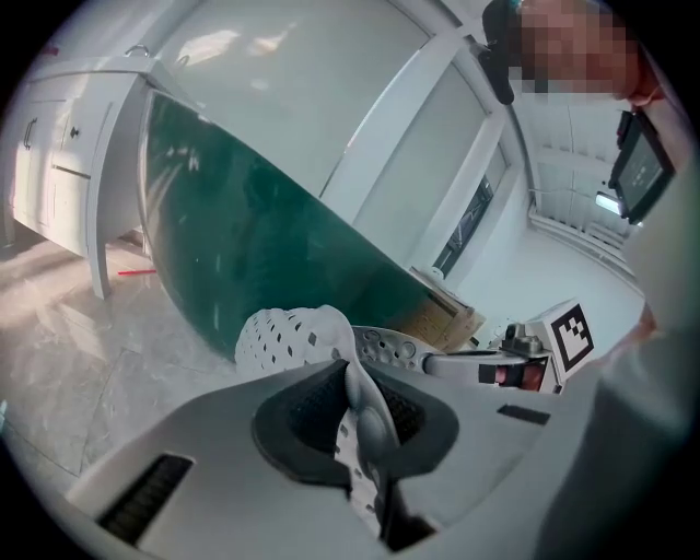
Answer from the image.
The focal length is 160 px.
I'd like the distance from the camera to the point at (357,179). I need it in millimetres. about 907 millimetres
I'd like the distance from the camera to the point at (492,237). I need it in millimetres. about 1721 millimetres
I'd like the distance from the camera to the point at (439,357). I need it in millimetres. about 163 millimetres
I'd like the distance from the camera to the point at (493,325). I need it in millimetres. about 2300 millimetres
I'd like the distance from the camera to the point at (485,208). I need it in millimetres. about 1756 millimetres
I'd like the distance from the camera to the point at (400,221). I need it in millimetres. about 1323 millimetres
